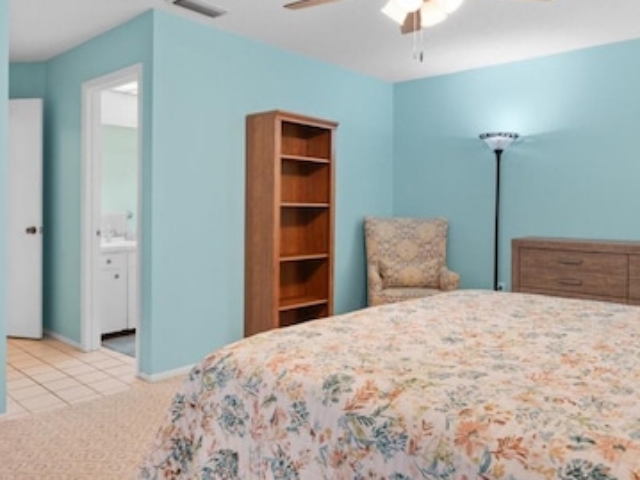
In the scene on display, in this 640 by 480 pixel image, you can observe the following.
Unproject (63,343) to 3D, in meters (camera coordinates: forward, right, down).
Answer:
(4.50, -2.12, 0.85)

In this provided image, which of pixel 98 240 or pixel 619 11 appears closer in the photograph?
pixel 619 11

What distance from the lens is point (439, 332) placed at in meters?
1.99

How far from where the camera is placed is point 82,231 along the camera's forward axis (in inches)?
165

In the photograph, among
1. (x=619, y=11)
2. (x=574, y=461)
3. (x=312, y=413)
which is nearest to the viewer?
(x=574, y=461)

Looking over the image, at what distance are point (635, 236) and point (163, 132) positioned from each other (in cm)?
343

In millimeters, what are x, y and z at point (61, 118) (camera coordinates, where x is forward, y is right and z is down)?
(4452, -2148, -1008)

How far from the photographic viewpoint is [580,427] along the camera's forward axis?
3.87ft

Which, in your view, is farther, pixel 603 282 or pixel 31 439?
pixel 603 282

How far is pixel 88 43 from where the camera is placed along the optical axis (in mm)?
4087

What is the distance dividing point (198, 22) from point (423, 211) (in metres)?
2.71

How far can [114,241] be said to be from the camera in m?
4.94

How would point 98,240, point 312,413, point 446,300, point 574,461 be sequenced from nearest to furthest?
1. point 574,461
2. point 312,413
3. point 446,300
4. point 98,240

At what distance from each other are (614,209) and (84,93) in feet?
13.4

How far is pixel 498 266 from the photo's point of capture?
15.8 feet

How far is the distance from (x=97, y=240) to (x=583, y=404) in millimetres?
3748

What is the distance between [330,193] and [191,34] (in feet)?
5.03

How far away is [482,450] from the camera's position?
3.81ft

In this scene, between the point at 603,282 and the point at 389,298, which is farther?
the point at 389,298

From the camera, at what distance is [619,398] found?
4.45 feet

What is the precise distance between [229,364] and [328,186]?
277 centimetres

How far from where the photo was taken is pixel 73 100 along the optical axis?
14.1 feet

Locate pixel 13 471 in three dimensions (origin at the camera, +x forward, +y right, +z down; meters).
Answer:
(2.37, -1.33, 1.00)
